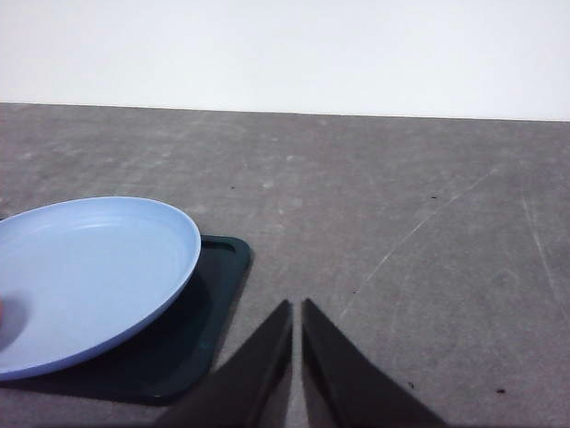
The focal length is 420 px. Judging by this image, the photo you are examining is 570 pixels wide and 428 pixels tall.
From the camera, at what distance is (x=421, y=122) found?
679 mm

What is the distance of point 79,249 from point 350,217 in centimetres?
25.0

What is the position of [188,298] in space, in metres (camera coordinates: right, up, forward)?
(-0.073, -0.063, 0.316)

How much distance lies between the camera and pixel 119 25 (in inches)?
26.89

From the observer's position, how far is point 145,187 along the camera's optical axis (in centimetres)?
48.0

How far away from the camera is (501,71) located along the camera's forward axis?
64.5 cm

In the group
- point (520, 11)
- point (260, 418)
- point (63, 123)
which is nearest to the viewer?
point (260, 418)

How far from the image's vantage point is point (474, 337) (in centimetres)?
28.3

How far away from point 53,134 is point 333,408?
2.217 feet

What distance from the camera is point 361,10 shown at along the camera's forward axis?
62.7 cm

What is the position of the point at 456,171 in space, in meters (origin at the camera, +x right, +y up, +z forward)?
(0.213, 0.053, 0.513)

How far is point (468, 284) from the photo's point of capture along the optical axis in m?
0.33

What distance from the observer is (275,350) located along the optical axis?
0.09 metres

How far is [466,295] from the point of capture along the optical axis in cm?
31.9

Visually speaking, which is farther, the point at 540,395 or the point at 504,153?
the point at 504,153

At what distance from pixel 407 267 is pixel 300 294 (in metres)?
0.10

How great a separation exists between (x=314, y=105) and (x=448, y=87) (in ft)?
0.72

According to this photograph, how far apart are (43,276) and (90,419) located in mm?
142

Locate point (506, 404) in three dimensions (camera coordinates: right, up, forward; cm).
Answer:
(12.8, -11.0, 24.0)

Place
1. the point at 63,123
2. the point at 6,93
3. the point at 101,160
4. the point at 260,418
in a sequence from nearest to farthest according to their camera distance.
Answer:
1. the point at 260,418
2. the point at 101,160
3. the point at 63,123
4. the point at 6,93

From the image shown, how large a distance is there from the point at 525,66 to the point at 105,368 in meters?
0.69

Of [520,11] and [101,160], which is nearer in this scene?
[101,160]

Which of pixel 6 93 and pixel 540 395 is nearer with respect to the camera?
pixel 540 395
